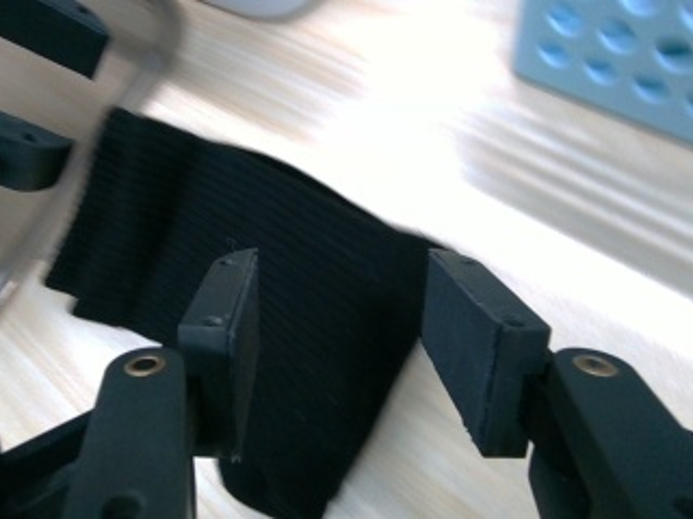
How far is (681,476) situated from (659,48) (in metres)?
0.125

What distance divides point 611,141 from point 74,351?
21.9cm

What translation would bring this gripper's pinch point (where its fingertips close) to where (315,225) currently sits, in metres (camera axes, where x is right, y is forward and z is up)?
(-0.010, 0.054, 0.018)

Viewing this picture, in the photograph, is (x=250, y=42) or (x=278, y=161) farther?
(x=250, y=42)

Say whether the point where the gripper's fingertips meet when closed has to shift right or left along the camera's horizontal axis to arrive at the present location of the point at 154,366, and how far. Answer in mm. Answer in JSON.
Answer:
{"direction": "left", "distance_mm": 26}

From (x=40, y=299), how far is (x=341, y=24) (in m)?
0.178

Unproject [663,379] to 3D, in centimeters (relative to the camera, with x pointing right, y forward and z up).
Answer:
(9.4, 15.0, -3.6)

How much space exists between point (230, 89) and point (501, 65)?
11.2cm

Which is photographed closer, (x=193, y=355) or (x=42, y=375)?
(x=193, y=355)

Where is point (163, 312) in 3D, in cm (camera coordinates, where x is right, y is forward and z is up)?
(-7.1, 17.6, -2.0)

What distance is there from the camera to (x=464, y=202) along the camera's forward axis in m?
0.174

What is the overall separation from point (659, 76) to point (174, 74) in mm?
187

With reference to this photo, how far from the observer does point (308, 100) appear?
0.197m

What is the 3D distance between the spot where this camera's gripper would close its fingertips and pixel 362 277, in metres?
0.049

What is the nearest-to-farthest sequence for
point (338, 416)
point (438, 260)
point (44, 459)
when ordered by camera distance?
point (44, 459), point (438, 260), point (338, 416)

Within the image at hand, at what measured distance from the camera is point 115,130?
0.171 metres

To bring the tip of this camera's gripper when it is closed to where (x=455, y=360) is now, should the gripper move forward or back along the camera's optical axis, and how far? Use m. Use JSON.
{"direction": "back", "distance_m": 0.024}

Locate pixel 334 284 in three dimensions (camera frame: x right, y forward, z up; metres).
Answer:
(-0.004, 0.162, -0.008)

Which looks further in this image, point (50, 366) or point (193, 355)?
point (50, 366)

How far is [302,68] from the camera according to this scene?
0.661 ft

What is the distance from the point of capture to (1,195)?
213mm

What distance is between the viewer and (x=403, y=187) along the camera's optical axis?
179 mm

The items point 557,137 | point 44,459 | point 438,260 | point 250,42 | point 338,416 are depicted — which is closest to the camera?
point 44,459

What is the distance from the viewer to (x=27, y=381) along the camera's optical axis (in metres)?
0.185

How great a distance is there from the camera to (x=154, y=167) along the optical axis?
17.3cm

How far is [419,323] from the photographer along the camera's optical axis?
0.154 m

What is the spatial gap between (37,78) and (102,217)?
11.5 centimetres
